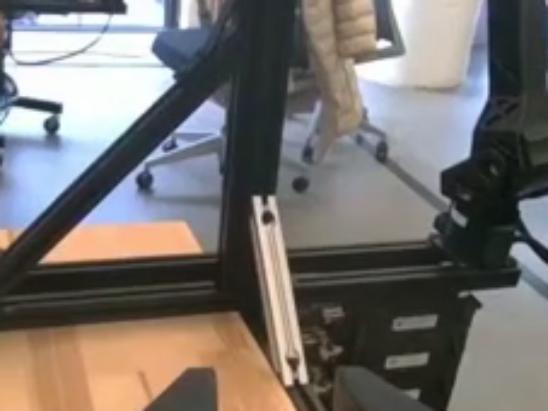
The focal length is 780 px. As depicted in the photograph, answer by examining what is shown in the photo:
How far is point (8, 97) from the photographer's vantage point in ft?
11.14

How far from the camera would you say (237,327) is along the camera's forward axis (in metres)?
0.65

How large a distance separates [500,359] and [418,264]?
155.5 centimetres

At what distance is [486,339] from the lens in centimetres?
227.2

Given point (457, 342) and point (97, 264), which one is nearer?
point (97, 264)

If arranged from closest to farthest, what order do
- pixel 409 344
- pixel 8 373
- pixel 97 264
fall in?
pixel 8 373, pixel 97 264, pixel 409 344

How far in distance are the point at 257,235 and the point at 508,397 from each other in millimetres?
1593

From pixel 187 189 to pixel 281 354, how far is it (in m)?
2.44

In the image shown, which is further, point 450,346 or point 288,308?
point 450,346

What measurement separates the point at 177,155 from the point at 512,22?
2544 mm

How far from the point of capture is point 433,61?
14.560 feet

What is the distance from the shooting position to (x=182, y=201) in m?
2.88

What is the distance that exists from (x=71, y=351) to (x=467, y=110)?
4120 millimetres

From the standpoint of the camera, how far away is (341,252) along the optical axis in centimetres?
74.4

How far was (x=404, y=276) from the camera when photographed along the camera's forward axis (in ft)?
2.36

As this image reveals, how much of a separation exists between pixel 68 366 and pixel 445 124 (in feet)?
12.49

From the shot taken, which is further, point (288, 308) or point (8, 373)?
point (288, 308)

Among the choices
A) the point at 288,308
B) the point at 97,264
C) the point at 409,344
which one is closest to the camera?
the point at 288,308

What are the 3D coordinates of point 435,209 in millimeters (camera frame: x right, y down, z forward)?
(628, 21, 3128)

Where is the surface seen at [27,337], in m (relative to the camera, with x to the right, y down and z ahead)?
(-0.195, 0.104, 0.601)

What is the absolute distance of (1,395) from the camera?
1.748ft

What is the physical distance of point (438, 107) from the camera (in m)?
4.48

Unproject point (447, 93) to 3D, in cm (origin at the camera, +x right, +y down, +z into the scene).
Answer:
(101.3, -64.9, 475.1)
